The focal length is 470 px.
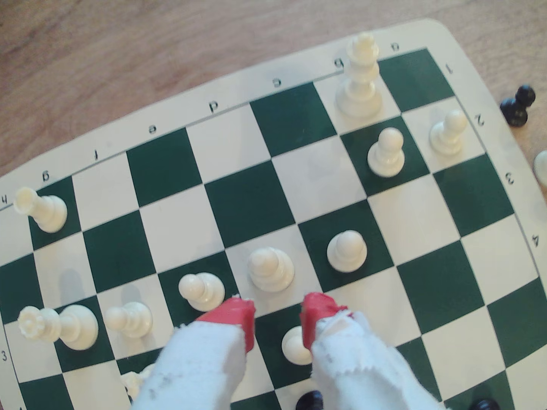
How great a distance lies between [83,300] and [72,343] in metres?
0.03

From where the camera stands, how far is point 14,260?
0.24 m

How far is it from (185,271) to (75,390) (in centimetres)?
9.5

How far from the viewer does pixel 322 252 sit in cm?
22.5

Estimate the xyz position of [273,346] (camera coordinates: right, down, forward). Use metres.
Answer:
(0.000, 0.067, 0.214)

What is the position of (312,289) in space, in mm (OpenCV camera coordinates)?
(18, 40, 220)

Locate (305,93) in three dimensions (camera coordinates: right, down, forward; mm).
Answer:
(18, -61, 252)

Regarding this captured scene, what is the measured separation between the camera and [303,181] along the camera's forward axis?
0.778 ft

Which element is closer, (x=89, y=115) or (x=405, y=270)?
(x=405, y=270)

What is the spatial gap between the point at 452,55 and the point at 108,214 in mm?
221

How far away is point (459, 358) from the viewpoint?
0.660 ft

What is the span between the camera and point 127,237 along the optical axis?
0.786 feet

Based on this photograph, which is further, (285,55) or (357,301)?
(285,55)

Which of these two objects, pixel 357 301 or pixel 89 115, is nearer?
pixel 357 301

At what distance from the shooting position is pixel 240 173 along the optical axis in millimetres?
243

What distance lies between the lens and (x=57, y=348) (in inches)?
8.90

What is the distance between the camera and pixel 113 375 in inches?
8.60

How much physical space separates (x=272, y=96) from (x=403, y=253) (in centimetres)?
11.0

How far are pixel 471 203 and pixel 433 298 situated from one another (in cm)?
5.4

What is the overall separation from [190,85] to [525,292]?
221 millimetres

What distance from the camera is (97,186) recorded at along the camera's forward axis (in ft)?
0.82
